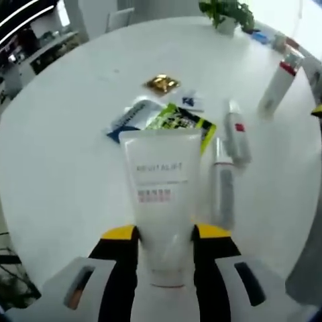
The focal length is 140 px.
What is the distance between point (241, 235) and point (79, 224), measured point to point?
(a) 23 cm
(b) 15 cm
Answer: (a) 23 cm
How far back from the lens is point (270, 185)?
(a) 10 cm
(b) 18 cm
Answer: (b) 18 cm
How far back from the lens is point (241, 235)?
(a) 16 cm
(b) 7 cm
Answer: (a) 16 cm
Give the depth of point (238, 107) relative to the camera.
(a) 55 cm
(b) 25 cm
Answer: (b) 25 cm
Work out how far point (79, 224) is from the camera's viewpoint.
(a) 17 cm
(b) 9 cm
(c) 5 cm
Answer: (a) 17 cm
